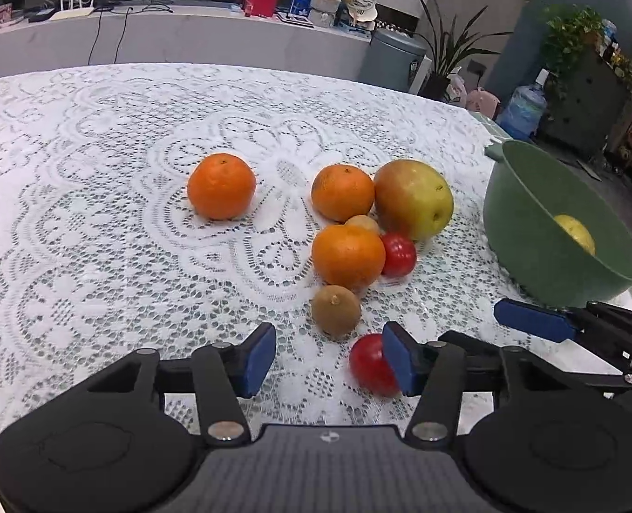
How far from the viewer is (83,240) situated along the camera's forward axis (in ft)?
0.63

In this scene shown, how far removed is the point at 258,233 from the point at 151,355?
151 millimetres

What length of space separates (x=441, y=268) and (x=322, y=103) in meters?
0.28

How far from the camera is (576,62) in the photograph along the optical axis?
174.5 centimetres

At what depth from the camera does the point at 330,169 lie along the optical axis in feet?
0.83

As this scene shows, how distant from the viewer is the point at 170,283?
193mm

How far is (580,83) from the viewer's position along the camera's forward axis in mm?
1896

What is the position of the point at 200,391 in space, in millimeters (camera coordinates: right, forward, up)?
(-28, 77, -33)

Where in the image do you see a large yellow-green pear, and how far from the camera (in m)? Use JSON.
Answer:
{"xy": [414, 198], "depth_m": 0.237}

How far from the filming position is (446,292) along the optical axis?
248 mm

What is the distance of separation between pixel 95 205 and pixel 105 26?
1.38 meters

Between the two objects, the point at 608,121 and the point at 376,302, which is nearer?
the point at 376,302

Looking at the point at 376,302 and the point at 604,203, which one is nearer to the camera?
the point at 376,302

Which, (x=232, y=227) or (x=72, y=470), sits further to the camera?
(x=232, y=227)

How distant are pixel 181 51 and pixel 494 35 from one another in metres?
1.82

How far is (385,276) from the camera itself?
24.4cm

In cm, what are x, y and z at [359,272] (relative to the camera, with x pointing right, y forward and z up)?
(2.5, 20.1, -0.9)

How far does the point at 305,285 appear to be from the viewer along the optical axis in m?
0.22
